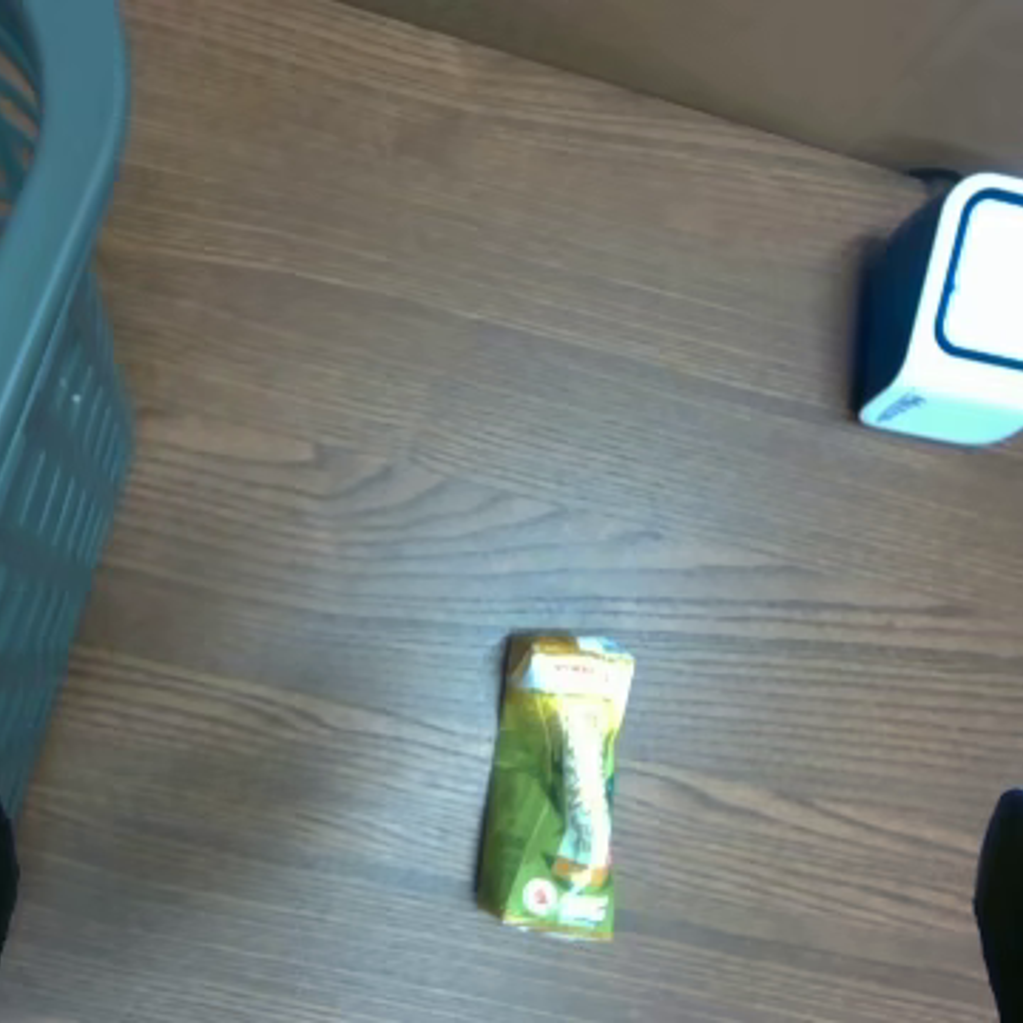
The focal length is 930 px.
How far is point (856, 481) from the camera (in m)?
0.516
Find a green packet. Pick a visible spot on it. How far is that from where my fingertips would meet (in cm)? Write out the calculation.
Where the fingertips would meet: at (473, 841), depth ≈ 9.5 cm
Green packet: at (544, 876), depth ≈ 41.4 cm
Ahead = object depth − fingertip depth = 41.4 − 9.5 = 31.9 cm
Right of the fingertips ≈ 2.8 cm
Down from the fingertips ≈ 12.9 cm
Straight-line distance = √(ahead² + right² + down²) = √(31.9² + 2.8² + 12.9²) = 34.5 cm
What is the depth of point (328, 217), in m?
0.493
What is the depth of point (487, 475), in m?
0.483
